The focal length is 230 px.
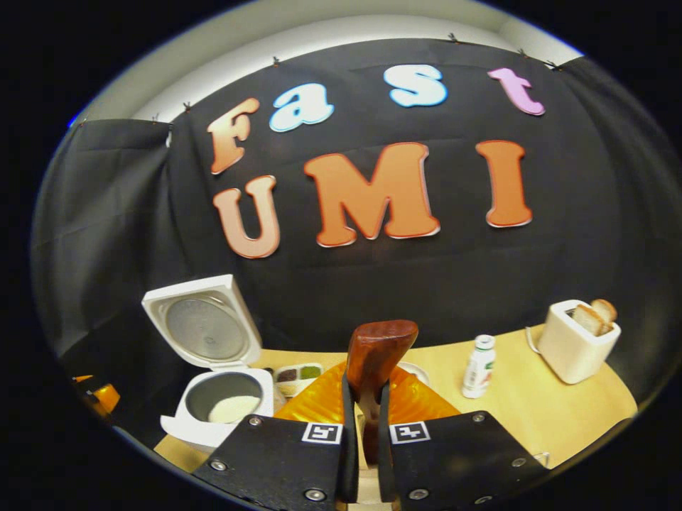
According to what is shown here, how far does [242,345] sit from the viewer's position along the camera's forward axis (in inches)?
16.16

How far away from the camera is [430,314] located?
647 millimetres

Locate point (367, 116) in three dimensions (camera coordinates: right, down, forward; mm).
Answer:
(67, -475, 557)

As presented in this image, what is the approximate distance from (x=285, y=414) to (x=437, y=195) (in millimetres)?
627

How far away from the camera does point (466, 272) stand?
0.587m

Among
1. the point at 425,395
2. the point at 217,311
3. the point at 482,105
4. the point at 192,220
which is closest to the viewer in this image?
the point at 425,395

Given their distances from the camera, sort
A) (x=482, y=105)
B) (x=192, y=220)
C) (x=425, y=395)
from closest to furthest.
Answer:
(x=425, y=395) < (x=482, y=105) < (x=192, y=220)

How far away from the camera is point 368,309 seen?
69.9 centimetres

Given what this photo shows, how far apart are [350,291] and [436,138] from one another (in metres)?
0.588

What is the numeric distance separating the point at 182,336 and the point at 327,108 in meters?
0.809

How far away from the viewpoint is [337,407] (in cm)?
8.3

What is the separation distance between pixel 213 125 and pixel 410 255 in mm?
962

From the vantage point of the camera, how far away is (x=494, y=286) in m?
0.571

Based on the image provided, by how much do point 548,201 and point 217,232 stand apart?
111.5 centimetres

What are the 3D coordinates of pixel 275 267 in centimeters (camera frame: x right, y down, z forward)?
(-22.1, 4.6, 74.0)

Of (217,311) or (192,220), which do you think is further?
(192,220)

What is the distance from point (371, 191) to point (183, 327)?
0.607 meters

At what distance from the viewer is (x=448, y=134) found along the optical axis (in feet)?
1.676

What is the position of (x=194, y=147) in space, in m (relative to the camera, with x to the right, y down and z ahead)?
(-0.634, -0.513, 0.705)

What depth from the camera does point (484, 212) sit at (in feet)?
1.762

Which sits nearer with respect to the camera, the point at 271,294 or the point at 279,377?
the point at 279,377

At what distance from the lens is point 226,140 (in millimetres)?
679

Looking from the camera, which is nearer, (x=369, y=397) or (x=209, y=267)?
(x=369, y=397)
